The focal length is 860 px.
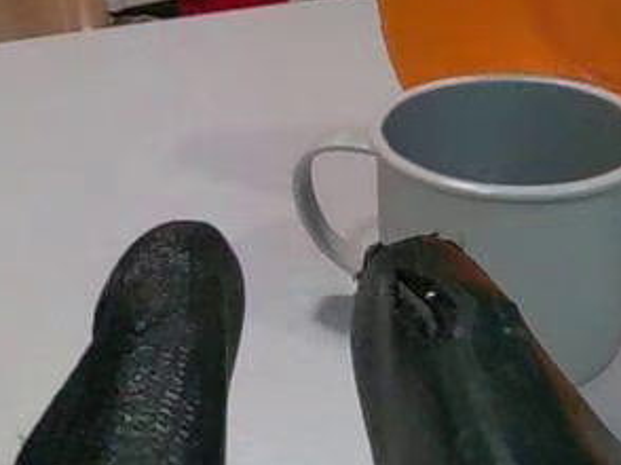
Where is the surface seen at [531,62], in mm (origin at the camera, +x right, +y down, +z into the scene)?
(90, -70, 362)

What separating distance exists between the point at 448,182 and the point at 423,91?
0.063 metres

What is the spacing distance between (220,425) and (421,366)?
0.058 feet

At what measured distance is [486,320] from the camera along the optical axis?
0.075 meters

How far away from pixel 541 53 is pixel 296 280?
0.138 m

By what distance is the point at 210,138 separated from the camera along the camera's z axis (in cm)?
47.8

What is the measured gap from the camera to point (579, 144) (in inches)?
12.27

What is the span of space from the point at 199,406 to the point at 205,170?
0.385m

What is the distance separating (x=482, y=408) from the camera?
0.068 m

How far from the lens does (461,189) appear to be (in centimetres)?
25.8

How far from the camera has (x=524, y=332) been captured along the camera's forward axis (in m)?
0.076

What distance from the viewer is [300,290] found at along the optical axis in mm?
359

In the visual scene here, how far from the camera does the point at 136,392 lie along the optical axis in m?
0.066

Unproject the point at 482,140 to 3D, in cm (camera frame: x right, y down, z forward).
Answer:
(6.4, -3.4, 32.9)

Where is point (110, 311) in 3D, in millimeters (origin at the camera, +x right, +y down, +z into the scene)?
(-18, 7, 76)

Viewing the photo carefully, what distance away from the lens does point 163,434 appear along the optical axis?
64 mm

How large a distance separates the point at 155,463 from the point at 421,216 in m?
0.219
